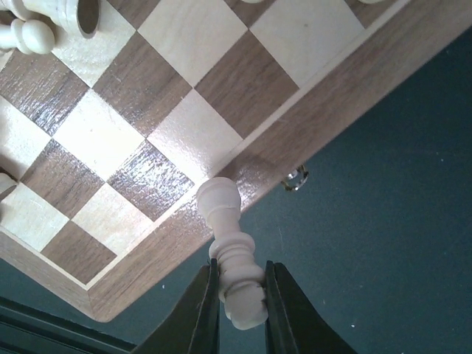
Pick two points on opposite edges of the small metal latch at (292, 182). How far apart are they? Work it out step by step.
True size ≈ 1.3 cm
Edges: (285, 189), (305, 170)
Apparent size = √((305 − 285)² + (189 − 170)²) = 28 px
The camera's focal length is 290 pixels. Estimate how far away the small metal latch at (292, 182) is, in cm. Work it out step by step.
Depth = focal length × true size ÷ apparent size = 290 × 1.3 ÷ 28 = 13.5 cm
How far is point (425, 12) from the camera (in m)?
0.102
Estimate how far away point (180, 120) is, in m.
0.122
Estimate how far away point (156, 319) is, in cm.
20.3
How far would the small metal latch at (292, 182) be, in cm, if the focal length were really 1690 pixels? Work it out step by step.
Depth = focal length × true size ÷ apparent size = 1690 × 1.3 ÷ 28 = 78.5 cm
